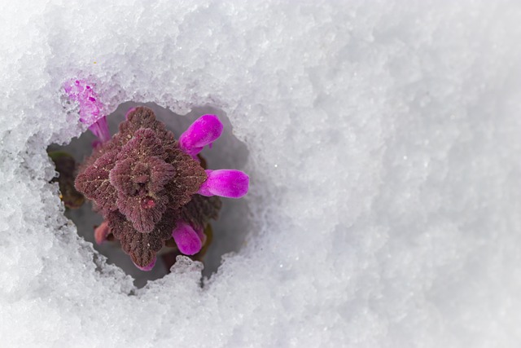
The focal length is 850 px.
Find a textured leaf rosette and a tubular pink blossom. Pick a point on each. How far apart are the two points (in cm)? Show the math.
Textured leaf rosette: at (145, 187), depth ≈ 16.0 cm
Tubular pink blossom: at (89, 107), depth ≈ 17.3 cm
Offset in the image plane ≈ 2.1 cm
Depth offset = 17.3 - 16.0 = 1.3 cm
Distance = √(offset in the image plane² + depth offset²) = √(2.1² + 1.3²) = 2.5 cm
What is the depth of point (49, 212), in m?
0.17
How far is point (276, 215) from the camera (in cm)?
19.1
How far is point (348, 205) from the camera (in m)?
0.19
